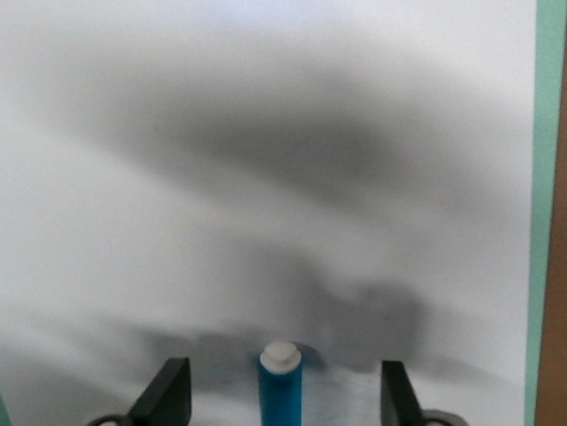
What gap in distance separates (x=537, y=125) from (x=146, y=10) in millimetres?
131

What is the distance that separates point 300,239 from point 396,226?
0.112ft

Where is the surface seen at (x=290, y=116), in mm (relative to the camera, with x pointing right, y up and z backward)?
(3, 32, -152)

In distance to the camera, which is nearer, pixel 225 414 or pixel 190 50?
pixel 190 50

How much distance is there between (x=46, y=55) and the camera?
15.3 cm

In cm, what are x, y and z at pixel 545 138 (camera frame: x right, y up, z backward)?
(8.7, 2.5, -14.6)

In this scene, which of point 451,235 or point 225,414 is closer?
point 451,235

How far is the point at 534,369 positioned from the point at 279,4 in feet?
0.534

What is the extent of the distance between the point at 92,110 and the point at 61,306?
7.6 cm

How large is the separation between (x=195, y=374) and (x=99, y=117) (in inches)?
4.03

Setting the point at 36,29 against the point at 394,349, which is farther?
the point at 394,349

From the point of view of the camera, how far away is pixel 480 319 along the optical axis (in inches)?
6.57

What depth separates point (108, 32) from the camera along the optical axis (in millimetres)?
149

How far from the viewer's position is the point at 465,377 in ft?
0.573

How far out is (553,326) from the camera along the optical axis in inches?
6.57

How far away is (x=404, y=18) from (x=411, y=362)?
4.87 inches

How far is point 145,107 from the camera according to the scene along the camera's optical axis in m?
0.155

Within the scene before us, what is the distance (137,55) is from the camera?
151mm

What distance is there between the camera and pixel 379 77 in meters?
0.146

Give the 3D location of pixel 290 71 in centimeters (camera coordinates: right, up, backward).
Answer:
(0.2, 4.5, -14.8)

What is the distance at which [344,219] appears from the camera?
0.525ft
